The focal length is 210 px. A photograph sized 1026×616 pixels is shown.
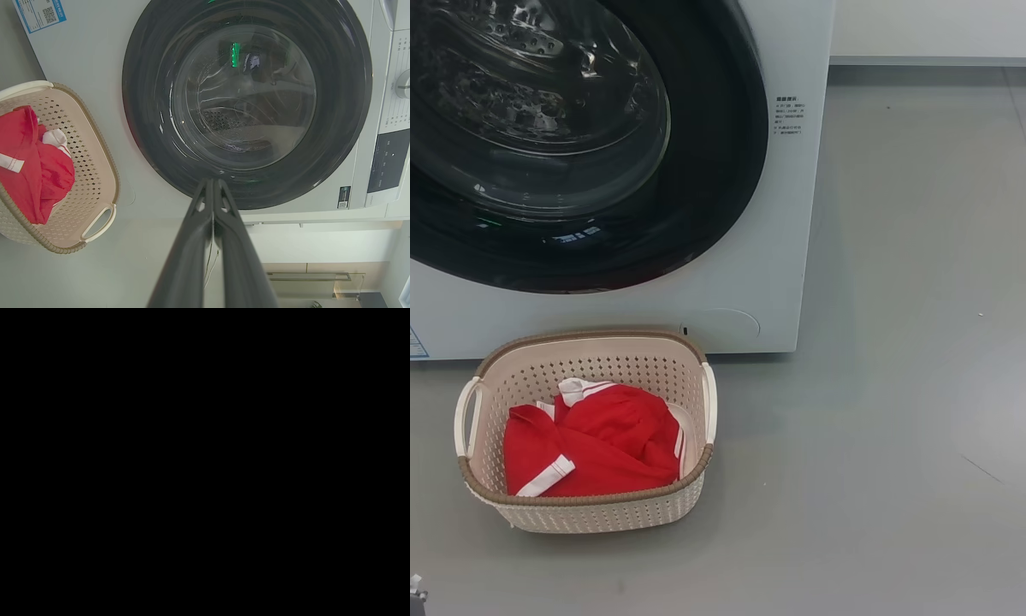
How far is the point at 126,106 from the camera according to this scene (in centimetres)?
43.3

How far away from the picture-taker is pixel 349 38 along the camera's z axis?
0.31 m

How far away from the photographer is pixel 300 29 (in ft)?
1.11

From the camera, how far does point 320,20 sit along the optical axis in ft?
1.02

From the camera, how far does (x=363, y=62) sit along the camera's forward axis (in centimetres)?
31.8

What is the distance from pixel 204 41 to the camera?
39.2cm
